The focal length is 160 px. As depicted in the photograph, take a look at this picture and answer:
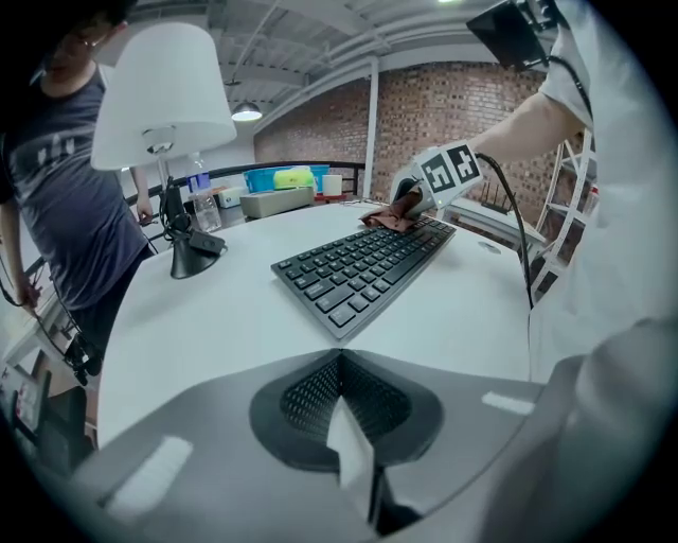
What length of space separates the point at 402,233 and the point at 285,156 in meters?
4.429

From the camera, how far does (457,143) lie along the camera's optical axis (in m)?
0.158

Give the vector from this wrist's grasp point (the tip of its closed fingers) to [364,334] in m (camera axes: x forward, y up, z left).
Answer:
(0.028, -0.004, -0.015)

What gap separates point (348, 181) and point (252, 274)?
2.540 m

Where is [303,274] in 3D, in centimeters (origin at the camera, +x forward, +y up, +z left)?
(17.8, -0.3, 4.1)

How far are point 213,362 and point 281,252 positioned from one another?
18.6 centimetres

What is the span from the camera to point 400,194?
1.057 ft

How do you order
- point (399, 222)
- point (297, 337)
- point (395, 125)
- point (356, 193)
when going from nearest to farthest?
point (297, 337) < point (399, 222) < point (395, 125) < point (356, 193)

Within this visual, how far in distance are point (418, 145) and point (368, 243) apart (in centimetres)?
208.3

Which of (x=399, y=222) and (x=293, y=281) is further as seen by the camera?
(x=399, y=222)

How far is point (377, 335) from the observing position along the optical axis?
0.449ft

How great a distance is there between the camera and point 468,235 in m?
0.373

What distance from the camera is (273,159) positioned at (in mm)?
3824

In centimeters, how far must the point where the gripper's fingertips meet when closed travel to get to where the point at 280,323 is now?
7.4

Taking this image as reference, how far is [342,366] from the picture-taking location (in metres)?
0.097

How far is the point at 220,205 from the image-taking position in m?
0.638

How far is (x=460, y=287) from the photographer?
192mm

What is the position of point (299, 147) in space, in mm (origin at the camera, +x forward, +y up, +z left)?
(2951, 2711, 888)

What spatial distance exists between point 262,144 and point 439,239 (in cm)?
611.6

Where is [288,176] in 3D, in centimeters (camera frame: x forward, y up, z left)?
(49.4, 32.9, 17.7)

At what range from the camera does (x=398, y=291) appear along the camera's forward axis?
18.6 cm

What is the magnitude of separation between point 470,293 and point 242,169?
1611mm

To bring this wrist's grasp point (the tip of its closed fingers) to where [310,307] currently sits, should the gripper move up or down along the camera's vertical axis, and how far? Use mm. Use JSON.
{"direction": "up", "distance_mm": 20}

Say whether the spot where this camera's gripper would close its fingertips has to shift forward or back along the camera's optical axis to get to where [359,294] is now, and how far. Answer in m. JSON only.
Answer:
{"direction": "forward", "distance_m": 0.049}

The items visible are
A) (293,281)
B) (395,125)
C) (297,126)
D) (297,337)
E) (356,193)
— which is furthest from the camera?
(297,126)

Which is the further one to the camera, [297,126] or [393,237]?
[297,126]

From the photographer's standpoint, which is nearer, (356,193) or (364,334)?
(364,334)
